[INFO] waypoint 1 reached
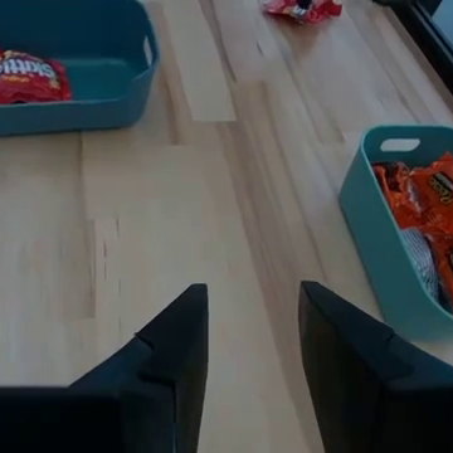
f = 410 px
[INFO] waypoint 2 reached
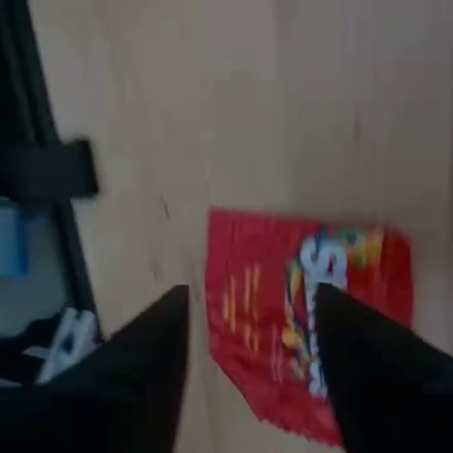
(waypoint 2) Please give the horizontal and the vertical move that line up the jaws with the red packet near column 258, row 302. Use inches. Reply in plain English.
0.3 inches right and 0.7 inches down in the end effector's frame.
